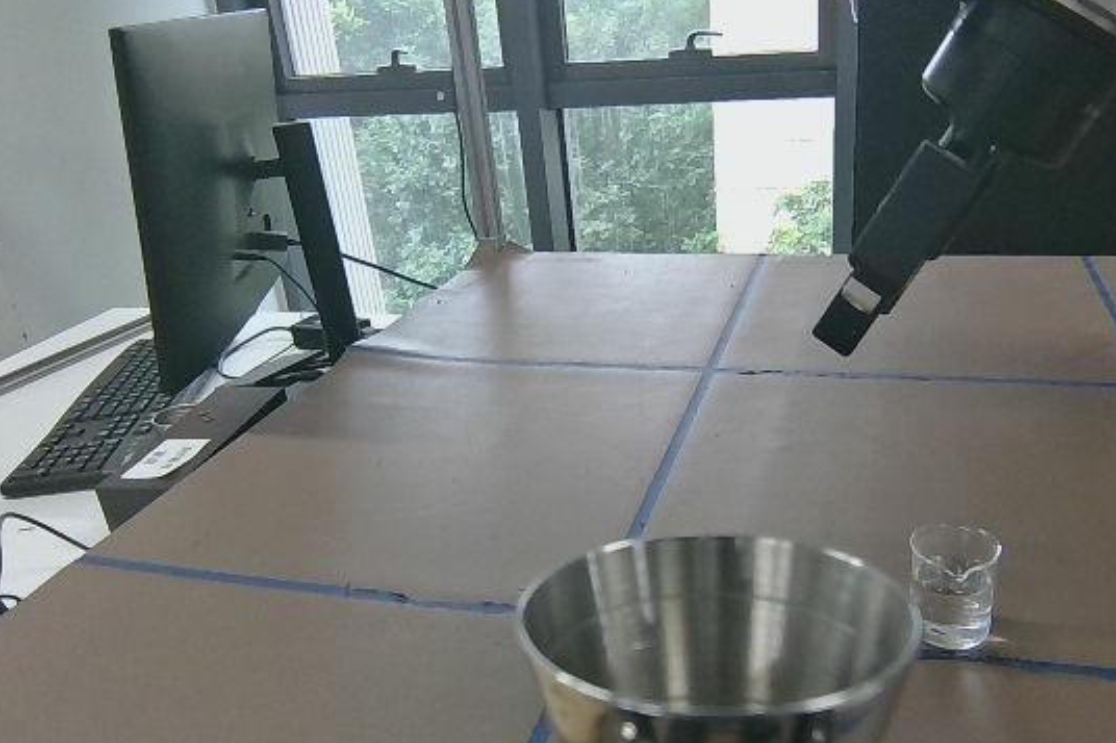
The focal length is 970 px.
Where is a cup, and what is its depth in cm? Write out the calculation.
Pixel: (956, 556)
Opposite edges: (955, 527), (955, 648)
Span in the image = 648 − 527 = 121 px
Actual span ≈ 7.1 cm
Depth = focal length × actual span ÷ span in the image = 970 × 7.1 ÷ 121 = 56.9 cm
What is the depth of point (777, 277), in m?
1.212
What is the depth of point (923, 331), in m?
1.018
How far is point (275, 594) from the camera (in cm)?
65.9
